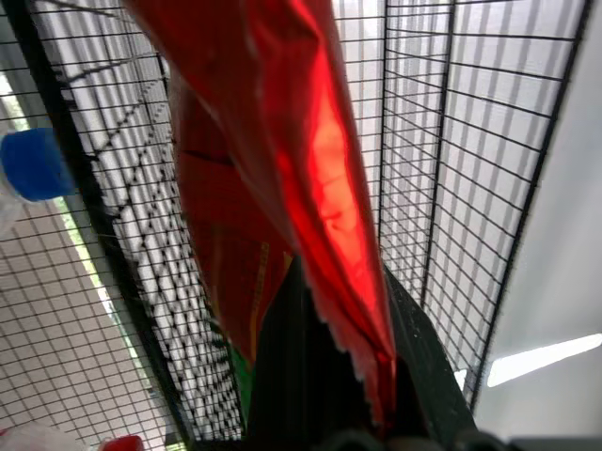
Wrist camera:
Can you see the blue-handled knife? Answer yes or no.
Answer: No
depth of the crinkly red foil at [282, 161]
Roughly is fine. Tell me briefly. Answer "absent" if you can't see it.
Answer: The depth of the crinkly red foil at [282, 161] is 0.06 m.
